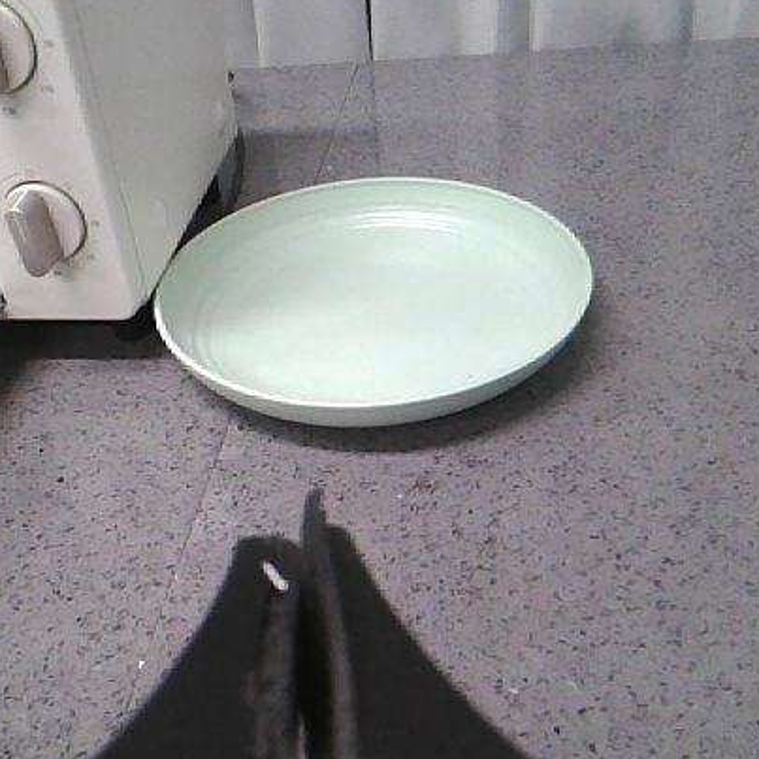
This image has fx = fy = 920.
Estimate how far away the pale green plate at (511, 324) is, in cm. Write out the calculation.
Physical size ≈ 18.8 cm
Edges: (153, 302), (590, 302)
Size in pixels = 590 − 153 = 437 px
Depth = focal length × physical size / size in pixels = 920 × 18.8 / 437 = 39.6 cm
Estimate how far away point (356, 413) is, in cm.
35.0
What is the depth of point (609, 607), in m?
0.293
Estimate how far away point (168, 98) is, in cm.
44.1
